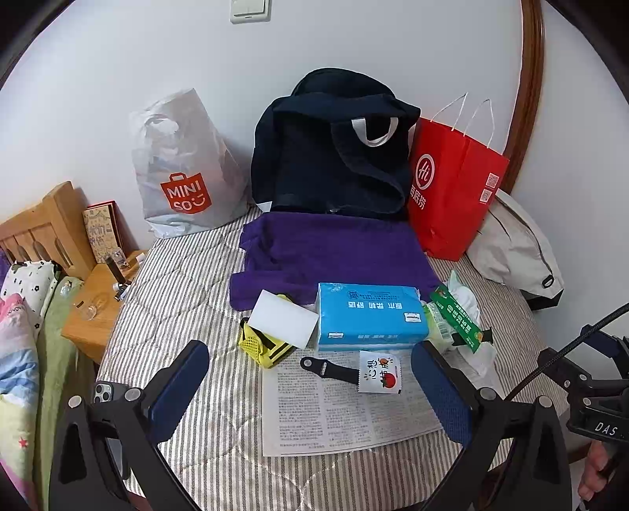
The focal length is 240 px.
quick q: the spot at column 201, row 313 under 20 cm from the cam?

No

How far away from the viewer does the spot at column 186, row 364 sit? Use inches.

3.3 in

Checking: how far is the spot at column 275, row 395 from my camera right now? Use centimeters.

27.9 cm

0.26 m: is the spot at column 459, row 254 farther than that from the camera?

Yes

